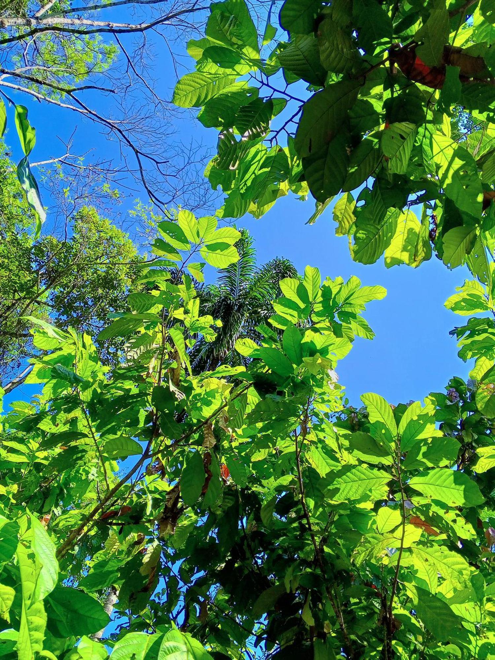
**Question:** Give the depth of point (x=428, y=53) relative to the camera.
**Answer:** 1.31m

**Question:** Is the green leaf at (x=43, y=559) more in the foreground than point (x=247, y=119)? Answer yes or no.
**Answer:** yes

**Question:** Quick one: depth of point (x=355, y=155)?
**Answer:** 1.52m

